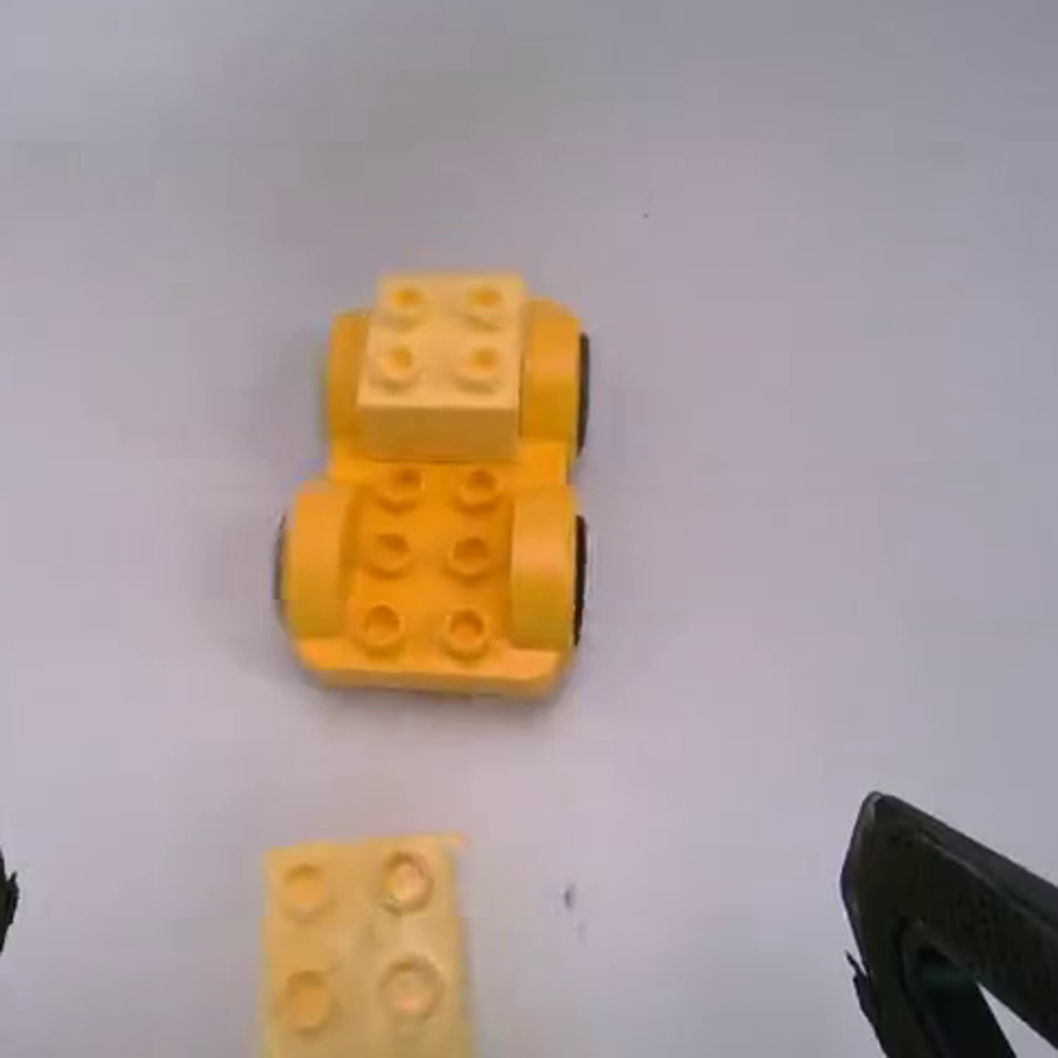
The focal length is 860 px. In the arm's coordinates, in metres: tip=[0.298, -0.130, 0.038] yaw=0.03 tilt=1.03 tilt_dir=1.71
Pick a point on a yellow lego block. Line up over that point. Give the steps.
Yellow lego block: at (364, 935)
Where the gripper would land: (500, 944)
Offset right in the picture ≈ -0.020 m
Offset up in the picture ≈ 0.000 m
Picture right, in the arm's axes = (cos(yaw), sin(yaw)) = (cos(0.03), sin(0.03)) = (1.000, 0.030)
Picture up, in the arm's axes = (-sin(yaw), cos(yaw)) = (-0.030, 1.000)
Move = offset right × picture right + offset up × picture up = -0.020 × (1.000, 0.030) + 0.000 × (-0.030, 1.000) = (-0.020, -0.001) m
New position = tip + move = (0.298, -0.130) + (-0.020, -0.001) = (0.278, -0.131) m
Distance to move = √((-0.020)² + (-0.001)²) = 0.02002 m
Lined up before moving (within 0.02 m)? 0.02002 ≥ 0.02, so no
